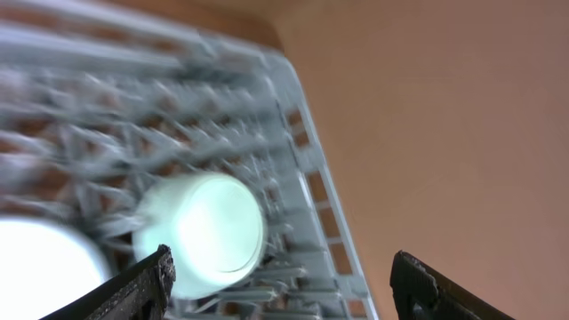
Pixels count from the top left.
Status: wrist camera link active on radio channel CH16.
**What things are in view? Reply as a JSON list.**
["grey rack", "pale green rounded object", "white rounded object", "brown surface", "two black gripper fingertips"]

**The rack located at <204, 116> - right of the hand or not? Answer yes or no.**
No.

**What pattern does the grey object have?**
It has a grid of crossing bars with open gaps between them.

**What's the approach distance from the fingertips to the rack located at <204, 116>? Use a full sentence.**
Projected onto the approach axis, the distance from the fingertips to the rack located at <204, 116> comes to 29.2 centimetres.

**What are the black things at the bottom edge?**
The gripper's fingertips

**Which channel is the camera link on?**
CH16

